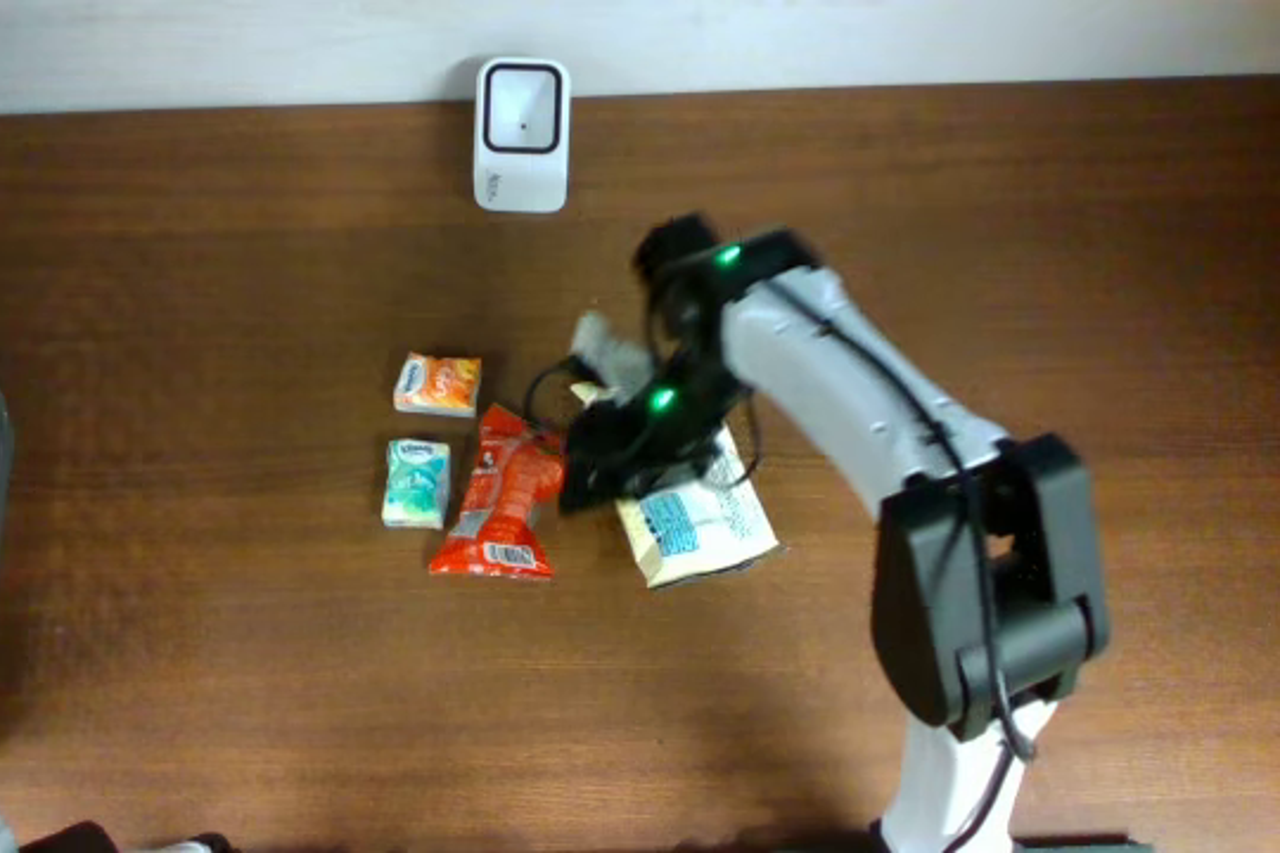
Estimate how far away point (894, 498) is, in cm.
48.6
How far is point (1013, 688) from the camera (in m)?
0.506
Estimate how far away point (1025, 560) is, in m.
0.523
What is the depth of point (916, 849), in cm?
65.4
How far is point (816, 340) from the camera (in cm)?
58.1
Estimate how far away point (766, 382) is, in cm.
62.4
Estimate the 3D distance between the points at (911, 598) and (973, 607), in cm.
2.6
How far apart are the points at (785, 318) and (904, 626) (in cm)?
18.1
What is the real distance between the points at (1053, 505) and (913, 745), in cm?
19.0
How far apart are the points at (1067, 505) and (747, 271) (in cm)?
22.6
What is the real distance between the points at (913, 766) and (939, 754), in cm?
4.9
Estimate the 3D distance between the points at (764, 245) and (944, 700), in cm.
28.5
